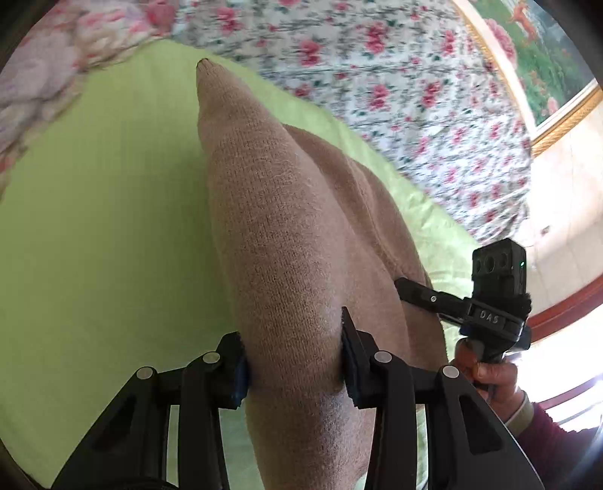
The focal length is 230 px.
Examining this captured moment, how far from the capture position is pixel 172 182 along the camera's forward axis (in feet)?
0.61

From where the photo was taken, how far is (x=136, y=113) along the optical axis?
0.17 meters

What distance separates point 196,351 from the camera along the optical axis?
0.516 feet

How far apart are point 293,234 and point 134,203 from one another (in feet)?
0.54

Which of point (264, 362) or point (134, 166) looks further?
point (134, 166)

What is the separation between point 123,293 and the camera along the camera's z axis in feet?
0.46

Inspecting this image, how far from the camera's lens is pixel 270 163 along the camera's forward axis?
91 millimetres

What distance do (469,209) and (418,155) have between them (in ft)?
0.88

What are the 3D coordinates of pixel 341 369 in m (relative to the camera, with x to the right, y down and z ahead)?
(0.016, 0.043, 0.078)

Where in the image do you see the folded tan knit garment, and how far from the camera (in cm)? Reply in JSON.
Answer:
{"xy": [286, 234], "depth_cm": 8.2}

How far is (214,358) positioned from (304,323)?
34mm

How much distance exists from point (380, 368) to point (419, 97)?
39.3cm

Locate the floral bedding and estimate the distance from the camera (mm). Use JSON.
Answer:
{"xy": [396, 87], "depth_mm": 266}

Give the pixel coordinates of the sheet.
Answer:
[98,211]

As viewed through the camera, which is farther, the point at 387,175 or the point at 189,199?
the point at 387,175

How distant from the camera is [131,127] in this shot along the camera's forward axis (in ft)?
0.56

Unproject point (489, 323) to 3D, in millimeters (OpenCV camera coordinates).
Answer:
(143, 52, 123)

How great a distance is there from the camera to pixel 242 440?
0.14 m

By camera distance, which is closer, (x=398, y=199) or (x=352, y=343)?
(x=352, y=343)

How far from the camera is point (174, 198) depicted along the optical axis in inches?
7.19
